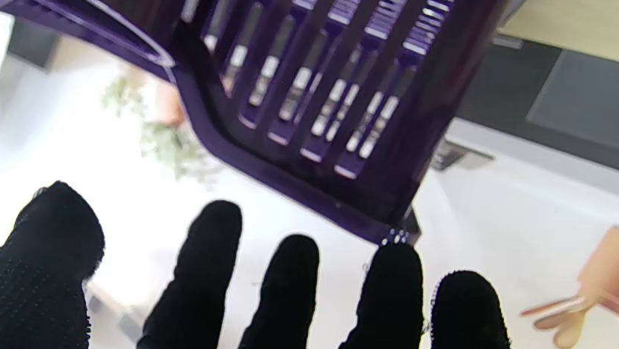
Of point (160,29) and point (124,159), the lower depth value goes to point (160,29).
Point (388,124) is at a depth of 221 millimetres.
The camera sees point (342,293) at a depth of 678 millimetres.
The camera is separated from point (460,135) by 633 millimetres.
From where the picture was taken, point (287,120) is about 231 millimetres away.
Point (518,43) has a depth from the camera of 597 millimetres.
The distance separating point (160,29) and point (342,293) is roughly 570 millimetres.
